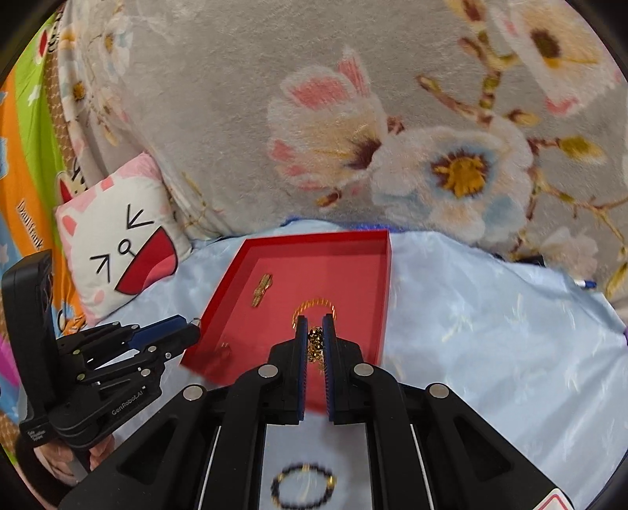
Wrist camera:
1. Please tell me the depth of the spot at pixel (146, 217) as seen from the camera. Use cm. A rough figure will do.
46 centimetres.
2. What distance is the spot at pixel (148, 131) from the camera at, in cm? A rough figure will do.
36 centimetres.
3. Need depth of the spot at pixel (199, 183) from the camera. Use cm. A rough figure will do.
42 centimetres.
